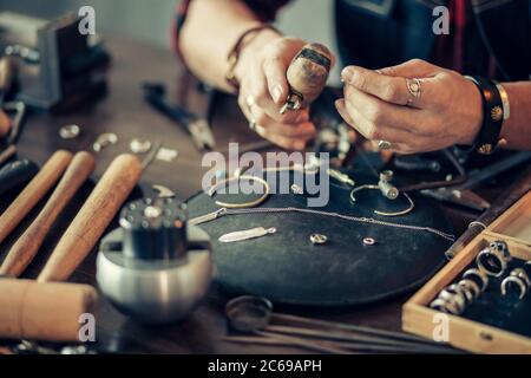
Query: What distance is the wooden rolling pin shaped tool @ (x=93, y=217) from the camera at?
A. 9.6cm
B. 77.8cm
C. 19.2cm
D. 38.7cm
Result: B.
Query: What's the camera's distance to the metal chain necklace @ (x=316, y=212)?
A. 79.5cm
B. 124.7cm
Result: A.
Query: What is the depth value of the spot at (x=155, y=264)?
A. 66.9cm
B. 25.8cm
C. 41.5cm
D. 107.8cm
Result: A.
Query: Is the spot at (x=163, y=158) further back in the scene than the spot at (x=404, y=279)?
A. No
B. Yes
Result: B.
Query: Is the spot at (x=130, y=256) less than 90cm out from the lens?
A. No
B. Yes
Result: B.
Query: What is the distance between the metal chain necklace @ (x=316, y=212) and the wooden rolling pin shaped tool @ (x=93, y=217), measured point to point?
A. 9.0cm
B. 23.8cm
C. 14.6cm
D. 5.5cm
Result: C.
Query: What's the spatial distance between the spot at (x=130, y=256) and the spot at (x=155, y=264), in cm?
Result: 1.5cm
